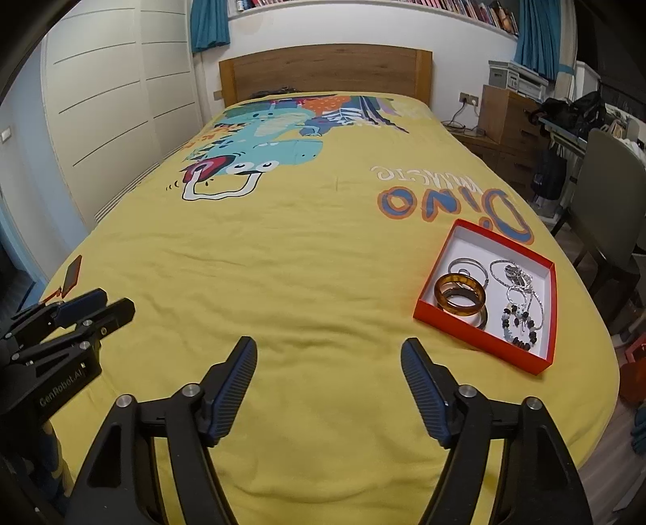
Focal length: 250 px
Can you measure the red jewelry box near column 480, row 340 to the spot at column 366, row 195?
35.9 centimetres
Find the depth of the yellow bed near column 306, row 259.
37.6 centimetres
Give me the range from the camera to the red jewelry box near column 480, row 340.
25.1 centimetres
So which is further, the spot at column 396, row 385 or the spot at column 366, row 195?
the spot at column 366, row 195
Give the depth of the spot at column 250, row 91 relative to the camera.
144.1 centimetres
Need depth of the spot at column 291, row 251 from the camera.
39.0 centimetres
